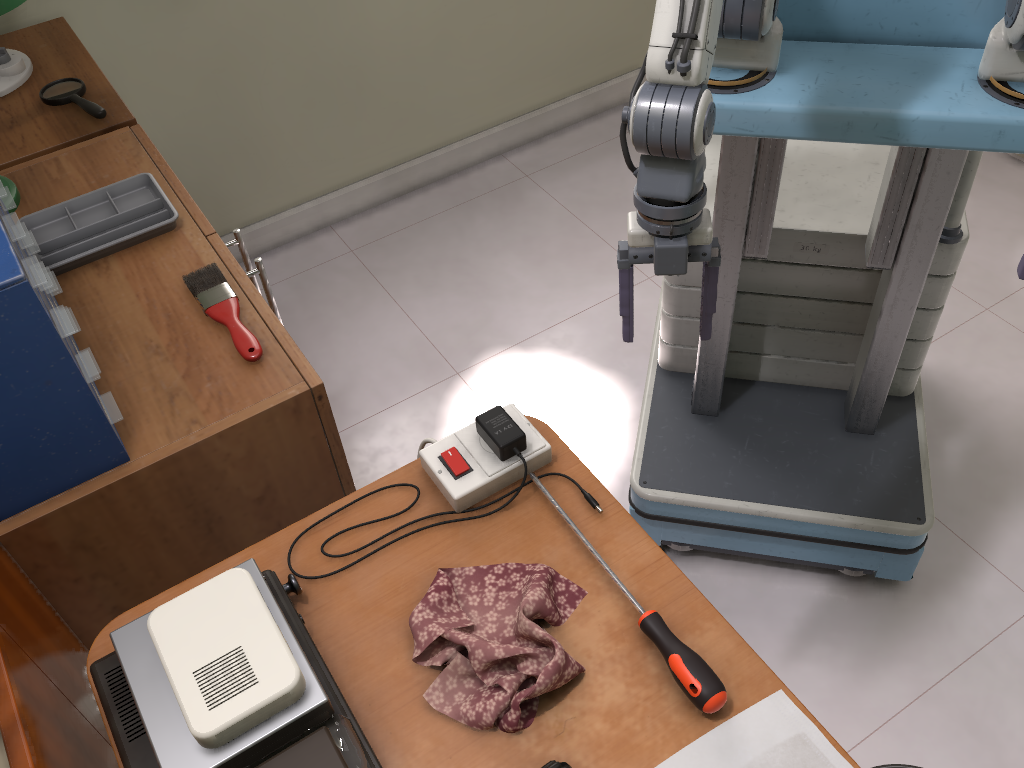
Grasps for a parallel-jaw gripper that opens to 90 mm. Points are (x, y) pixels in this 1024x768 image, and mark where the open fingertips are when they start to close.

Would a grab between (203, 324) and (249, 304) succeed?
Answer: Yes

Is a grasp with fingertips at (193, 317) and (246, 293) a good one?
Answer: Yes

